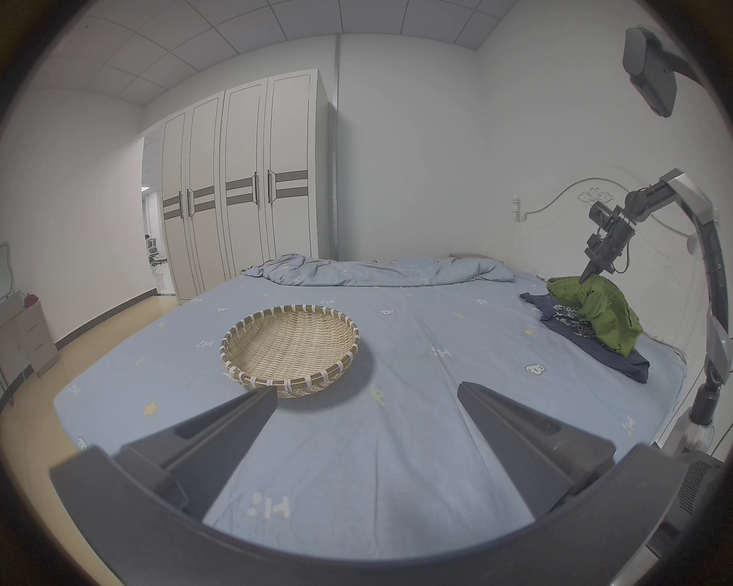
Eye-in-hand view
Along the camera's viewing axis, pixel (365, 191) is 67.0 inches out.
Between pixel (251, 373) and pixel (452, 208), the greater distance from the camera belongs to pixel (452, 208).
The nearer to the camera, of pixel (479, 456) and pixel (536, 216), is pixel (479, 456).
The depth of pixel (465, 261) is 42.5 inches.
